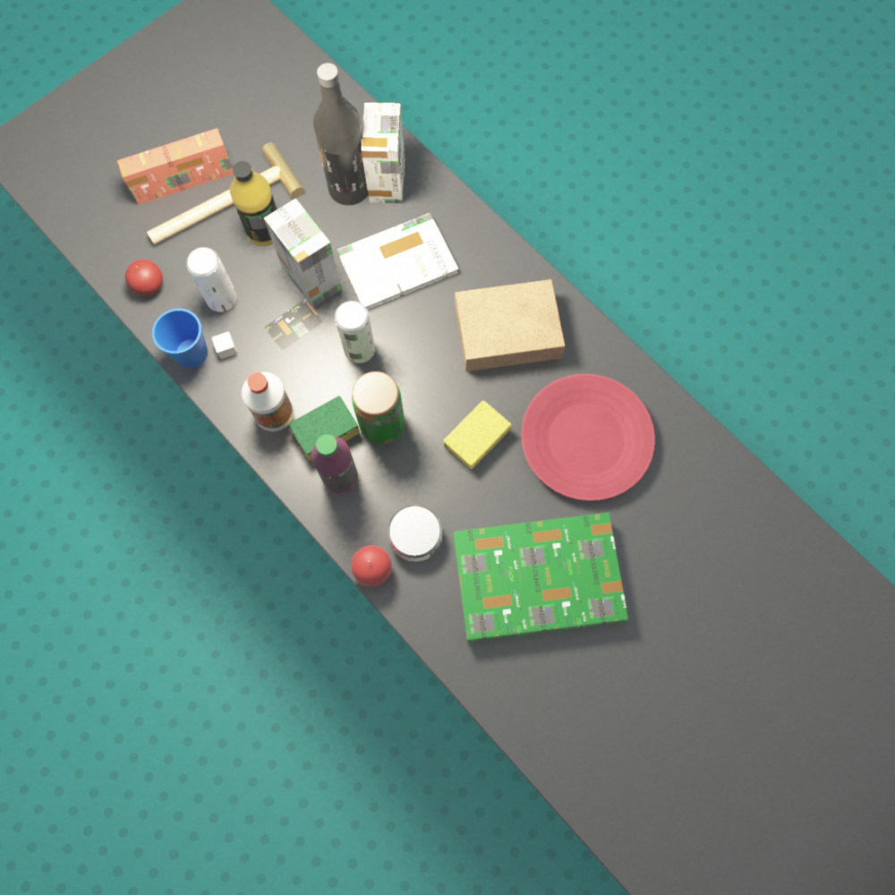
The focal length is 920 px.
Input: distance camera the cup at x=181, y=336
Round it. Write numbers in words.
Output: Five feet
Input: Which is nearest the camera out of the surface at x=142, y=628 and the bottle at x=339, y=140?
Output: The bottle at x=339, y=140
Input: Which lies at the greater depth: the surface at x=872, y=697 or the surface at x=785, y=65?
Output: The surface at x=785, y=65
Input: Which sits further from the lens, the plate at x=588, y=437 or the surface at x=276, y=849?
Output: The surface at x=276, y=849
Input: What is the distance between the camera and the surface at x=534, y=343? Round it. Write numbers in words.
Output: Five feet
